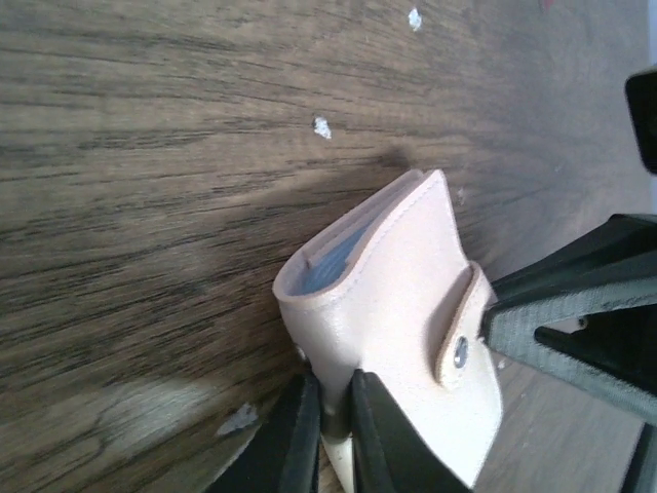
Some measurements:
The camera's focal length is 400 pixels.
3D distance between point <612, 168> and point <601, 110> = 2.2 in
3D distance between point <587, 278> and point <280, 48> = 4.7 in
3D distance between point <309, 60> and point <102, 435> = 3.8 in
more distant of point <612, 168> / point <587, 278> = Point <612, 168>
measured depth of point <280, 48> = 3.9 in
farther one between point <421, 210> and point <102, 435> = Point <421, 210>
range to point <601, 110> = 12.3 in
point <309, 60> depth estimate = 4.1 in
